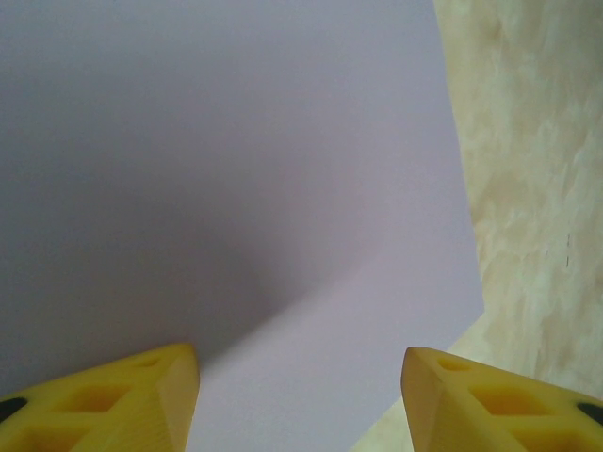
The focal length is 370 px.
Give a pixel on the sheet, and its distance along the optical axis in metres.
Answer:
[236,169], 0.097 metres

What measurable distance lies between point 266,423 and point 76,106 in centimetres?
9.5

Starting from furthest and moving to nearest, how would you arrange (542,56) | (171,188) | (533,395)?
(542,56) > (171,188) > (533,395)

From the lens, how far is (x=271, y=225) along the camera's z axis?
4.12 inches

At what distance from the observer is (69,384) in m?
0.070

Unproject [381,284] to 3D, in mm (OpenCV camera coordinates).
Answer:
(31, 20, 133)

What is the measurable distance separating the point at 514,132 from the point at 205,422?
18.6 cm

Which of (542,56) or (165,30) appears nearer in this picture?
(165,30)

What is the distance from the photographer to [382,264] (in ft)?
0.436

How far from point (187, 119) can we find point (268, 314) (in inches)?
2.22

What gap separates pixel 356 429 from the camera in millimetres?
132

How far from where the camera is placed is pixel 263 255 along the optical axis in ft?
0.341

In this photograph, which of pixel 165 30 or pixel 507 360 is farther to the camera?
pixel 507 360

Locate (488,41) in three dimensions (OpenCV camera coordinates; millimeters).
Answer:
(86, -83, 162)

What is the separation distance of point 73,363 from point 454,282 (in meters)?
0.144

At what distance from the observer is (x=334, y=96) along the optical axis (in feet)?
0.376

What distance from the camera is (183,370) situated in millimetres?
84

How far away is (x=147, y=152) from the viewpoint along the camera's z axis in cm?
8.4
